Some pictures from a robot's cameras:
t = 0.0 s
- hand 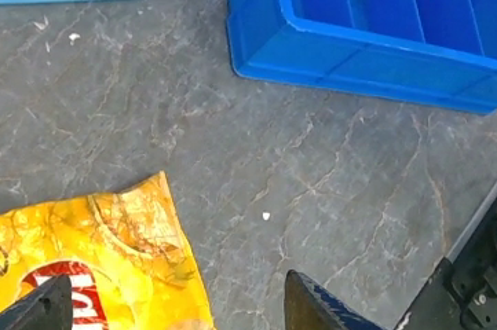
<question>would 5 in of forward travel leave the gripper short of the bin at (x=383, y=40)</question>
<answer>Yep.</answer>
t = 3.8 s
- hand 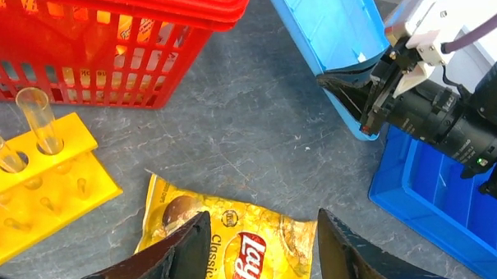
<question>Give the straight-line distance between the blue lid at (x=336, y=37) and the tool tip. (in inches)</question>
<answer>Approx. 14.9 in.</answer>
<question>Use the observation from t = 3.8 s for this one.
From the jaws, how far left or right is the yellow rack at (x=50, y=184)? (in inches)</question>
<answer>Left 9.5 in.</answer>
